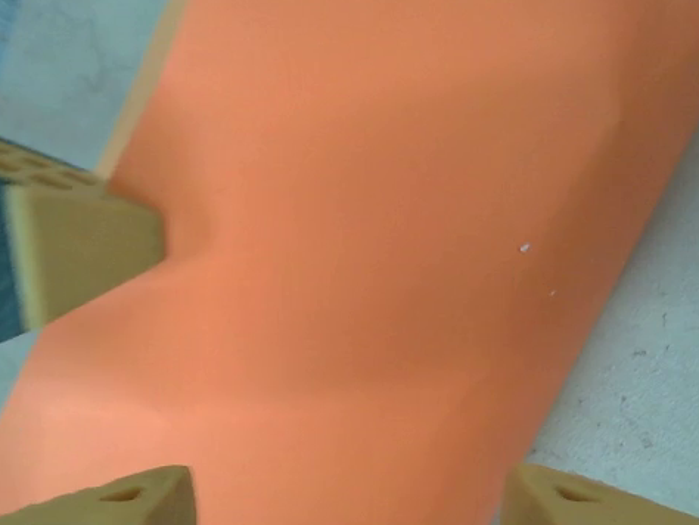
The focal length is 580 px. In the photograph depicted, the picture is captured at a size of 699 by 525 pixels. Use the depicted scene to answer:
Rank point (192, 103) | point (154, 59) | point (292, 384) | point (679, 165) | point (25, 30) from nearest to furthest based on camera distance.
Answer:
point (192, 103), point (292, 384), point (679, 165), point (154, 59), point (25, 30)

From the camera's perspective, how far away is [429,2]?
15.5 centimetres

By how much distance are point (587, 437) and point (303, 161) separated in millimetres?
143

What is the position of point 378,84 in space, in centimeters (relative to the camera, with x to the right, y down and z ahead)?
(0.8, -4.7, 15.7)

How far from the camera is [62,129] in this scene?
0.494m

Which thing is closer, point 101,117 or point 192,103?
point 192,103

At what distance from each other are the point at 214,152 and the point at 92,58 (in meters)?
0.403

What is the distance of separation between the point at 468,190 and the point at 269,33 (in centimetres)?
7.0

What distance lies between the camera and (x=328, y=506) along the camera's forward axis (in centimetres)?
18.7

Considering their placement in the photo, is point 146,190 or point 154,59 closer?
point 146,190

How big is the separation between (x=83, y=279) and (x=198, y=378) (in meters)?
0.048

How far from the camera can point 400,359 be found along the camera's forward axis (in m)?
0.181

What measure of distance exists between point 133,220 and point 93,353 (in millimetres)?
48

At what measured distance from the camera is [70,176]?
0.536ft

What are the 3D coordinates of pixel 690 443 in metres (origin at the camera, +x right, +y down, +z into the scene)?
(0.114, 0.060, 0.191)

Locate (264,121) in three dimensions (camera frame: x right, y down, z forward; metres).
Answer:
(-0.023, -0.038, 0.157)

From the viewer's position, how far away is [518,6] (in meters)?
0.157

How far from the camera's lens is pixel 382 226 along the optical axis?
16.9 cm

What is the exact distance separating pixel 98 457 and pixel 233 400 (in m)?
0.048

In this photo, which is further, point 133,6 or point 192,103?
point 133,6

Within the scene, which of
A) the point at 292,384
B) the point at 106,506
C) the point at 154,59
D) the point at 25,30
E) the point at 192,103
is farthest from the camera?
the point at 25,30

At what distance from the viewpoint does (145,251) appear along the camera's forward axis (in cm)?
15.7

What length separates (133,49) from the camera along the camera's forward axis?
455mm
